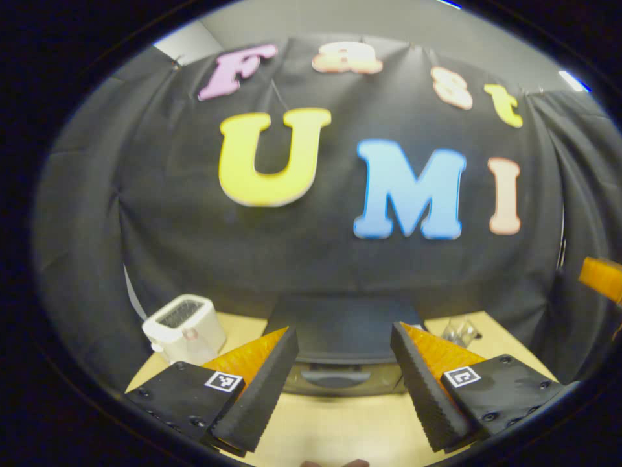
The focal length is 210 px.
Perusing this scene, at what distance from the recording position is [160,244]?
67.3 centimetres

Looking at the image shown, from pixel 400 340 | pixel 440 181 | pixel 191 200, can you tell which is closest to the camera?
pixel 400 340

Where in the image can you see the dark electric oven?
(337,353)

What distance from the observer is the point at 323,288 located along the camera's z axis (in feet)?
2.141

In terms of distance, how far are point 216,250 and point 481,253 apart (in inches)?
37.43

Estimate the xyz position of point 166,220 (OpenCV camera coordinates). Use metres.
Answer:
(-0.559, -0.057, 0.653)

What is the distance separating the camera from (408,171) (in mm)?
559

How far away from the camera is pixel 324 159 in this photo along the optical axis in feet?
1.950

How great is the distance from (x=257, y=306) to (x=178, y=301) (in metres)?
0.318

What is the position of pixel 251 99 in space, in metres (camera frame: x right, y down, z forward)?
(-0.239, -0.549, 0.586)

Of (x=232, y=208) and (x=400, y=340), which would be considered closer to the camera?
(x=400, y=340)

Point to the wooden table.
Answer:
[337, 428]

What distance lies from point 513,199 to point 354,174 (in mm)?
653

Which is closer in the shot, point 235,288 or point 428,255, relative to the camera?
point 428,255

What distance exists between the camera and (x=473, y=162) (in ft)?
1.708

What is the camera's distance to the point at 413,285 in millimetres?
618

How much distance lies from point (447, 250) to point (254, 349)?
0.682 metres

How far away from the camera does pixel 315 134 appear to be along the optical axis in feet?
1.900

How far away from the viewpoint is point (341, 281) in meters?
0.643

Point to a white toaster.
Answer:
[184,327]
